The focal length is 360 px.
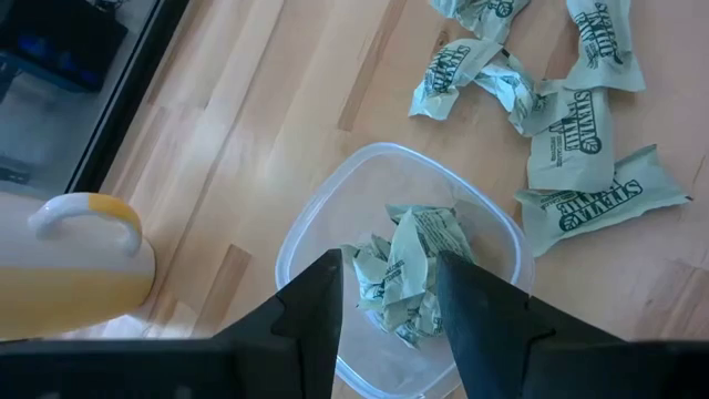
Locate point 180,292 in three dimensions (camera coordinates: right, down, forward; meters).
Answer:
(-0.128, 0.064, 0.256)

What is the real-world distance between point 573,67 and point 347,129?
125mm

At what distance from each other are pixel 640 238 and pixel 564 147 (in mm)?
48

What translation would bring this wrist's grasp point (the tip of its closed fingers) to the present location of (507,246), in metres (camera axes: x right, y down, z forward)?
(0.060, 0.001, 0.057)

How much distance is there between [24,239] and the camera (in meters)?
0.189

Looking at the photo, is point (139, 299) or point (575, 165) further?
point (139, 299)

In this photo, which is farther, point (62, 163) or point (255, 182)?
point (62, 163)

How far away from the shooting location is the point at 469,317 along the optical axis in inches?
3.19

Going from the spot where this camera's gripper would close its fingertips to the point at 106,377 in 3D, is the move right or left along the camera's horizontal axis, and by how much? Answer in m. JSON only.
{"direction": "left", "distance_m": 0.035}

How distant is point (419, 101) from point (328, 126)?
64mm

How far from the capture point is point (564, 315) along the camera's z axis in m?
0.066

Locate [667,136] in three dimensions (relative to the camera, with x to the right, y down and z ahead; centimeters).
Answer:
(13.1, -2.8, 15.1)

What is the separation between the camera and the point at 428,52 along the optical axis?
0.214 metres

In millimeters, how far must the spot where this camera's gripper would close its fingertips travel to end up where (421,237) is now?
37

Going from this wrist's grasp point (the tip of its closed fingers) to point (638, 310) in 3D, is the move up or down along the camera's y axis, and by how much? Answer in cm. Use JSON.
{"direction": "down", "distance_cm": 2.4}

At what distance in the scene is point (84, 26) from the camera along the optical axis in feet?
6.667

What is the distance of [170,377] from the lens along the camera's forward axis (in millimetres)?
35

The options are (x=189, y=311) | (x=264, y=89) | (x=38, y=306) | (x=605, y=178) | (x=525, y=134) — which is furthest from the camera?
(x=264, y=89)

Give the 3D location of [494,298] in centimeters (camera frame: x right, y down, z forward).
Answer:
(2.8, 2.0, 7.3)

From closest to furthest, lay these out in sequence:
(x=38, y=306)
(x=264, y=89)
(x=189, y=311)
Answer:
(x=38, y=306) < (x=189, y=311) < (x=264, y=89)

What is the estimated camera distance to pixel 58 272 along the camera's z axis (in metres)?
0.201

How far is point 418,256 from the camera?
0.457ft

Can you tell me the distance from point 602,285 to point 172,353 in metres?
0.166

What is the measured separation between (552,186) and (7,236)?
0.881 feet

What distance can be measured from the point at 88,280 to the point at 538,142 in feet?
0.874

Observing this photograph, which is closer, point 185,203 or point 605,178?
point 605,178

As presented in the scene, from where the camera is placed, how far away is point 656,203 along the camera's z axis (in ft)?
0.462
